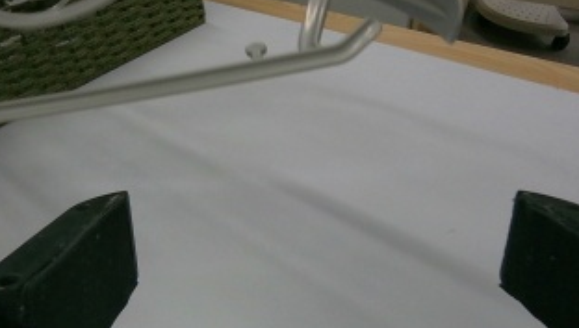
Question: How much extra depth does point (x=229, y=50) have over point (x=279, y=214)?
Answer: Roughly 20.0 centimetres.

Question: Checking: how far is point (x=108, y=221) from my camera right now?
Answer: I'd estimate 7.9 centimetres.

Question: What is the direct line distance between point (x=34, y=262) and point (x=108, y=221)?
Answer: They're about 1.8 centimetres apart.

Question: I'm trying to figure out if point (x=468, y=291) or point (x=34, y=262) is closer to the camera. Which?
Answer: Should be point (x=34, y=262).

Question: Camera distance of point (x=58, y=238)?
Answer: 6.9 centimetres.

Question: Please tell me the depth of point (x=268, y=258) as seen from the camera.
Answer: Around 26.2 centimetres.

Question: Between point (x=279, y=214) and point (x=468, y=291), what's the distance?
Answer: Somewhere around 13.2 centimetres.

